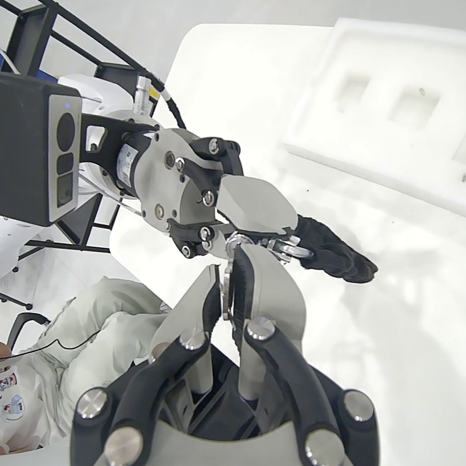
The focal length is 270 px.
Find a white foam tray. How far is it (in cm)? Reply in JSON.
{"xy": [390, 154], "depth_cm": 34.5}
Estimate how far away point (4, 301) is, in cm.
239.6
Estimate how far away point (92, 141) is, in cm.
19.9
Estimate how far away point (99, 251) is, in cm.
121.2
